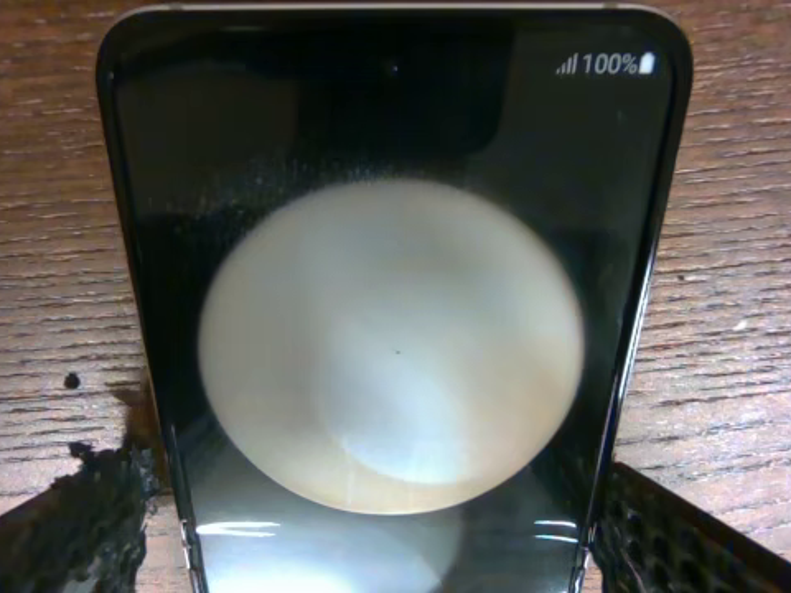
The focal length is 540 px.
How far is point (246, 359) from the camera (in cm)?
7.7
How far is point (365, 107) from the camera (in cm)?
6.6
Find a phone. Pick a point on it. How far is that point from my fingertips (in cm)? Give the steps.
Where the fingertips would meet: at (373, 487), depth ~ 9.5 cm
Phone: at (394, 162), depth ~ 6.8 cm
Ahead = object depth - fingertip depth = 6.8 - 9.5 = -2.7 cm
Right of the fingertips ~ 0.3 cm
Down from the fingertips ~ -5.1 cm
Straight-line distance = sqrt(ahead**2 + right**2 + down**2) = sqrt((-2.7)**2 + 0.3**2 + (-5.1)**2) = 5.8 cm
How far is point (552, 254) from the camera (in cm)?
7.2
